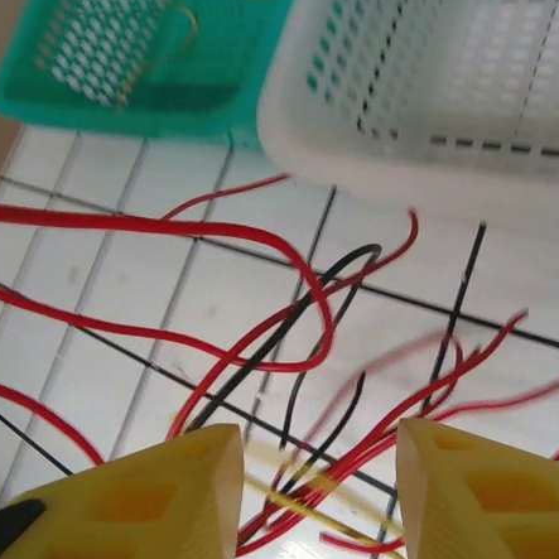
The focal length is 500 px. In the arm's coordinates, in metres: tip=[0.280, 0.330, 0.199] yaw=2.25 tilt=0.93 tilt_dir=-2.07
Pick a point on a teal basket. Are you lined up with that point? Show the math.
Teal basket: pixel (100, 62)
Spot straight below the gripper: (491, 451)
Offset right in the image ~ -0.261 m
Offset up in the image ~ 0.315 m
Image right, in the arm's axes = (cos(yaw), sin(yaw)) = (cos(2.25), sin(2.25)) = (-0.628, 0.778)
Image up, in the arm's axes = (-sin(yaw), cos(yaw)) = (-0.778, -0.628)
Move = offset right * image right + offset up * image up = -0.261 * (-0.628, 0.778) + 0.315 * (-0.778, -0.628) = (-0.081, -0.401) m
Goal = tip + move = (0.280, 0.330) + (-0.081, -0.401) = (0.199, -0.071) m
Length of the move = sqrt((-0.081)**2 + (-0.401)**2) = 0.409 m
Lined up (within 0.02 m)? 0.409 >= 0.02, so no
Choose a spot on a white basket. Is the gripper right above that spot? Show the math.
White basket: pixel (526, 91)
Spot straight below the gripper: (491, 451)
Offset right in the image ~ 0.050 m
Offset up in the image ~ 0.191 m
Image right, in the arm's axes = (cos(yaw), sin(yaw)) = (cos(2.25), sin(2.25)) = (-0.628, 0.778)
Image up, in the arm's axes = (-sin(yaw), cos(yaw)) = (-0.778, -0.628)
Move = offset right * image right + offset up * image up = 0.050 * (-0.628, 0.778) + 0.191 * (-0.778, -0.628) = (-0.180, -0.081) m
Goal = tip + move = (0.280, 0.330) + (-0.180, -0.081) = (0.100, 0.249) m
Length of the move = sqrt((-0.180)**2 + (-0.081)**2) = 0.197 m
Lined up (within 0.02 m)? 0.197 >= 0.02, so no
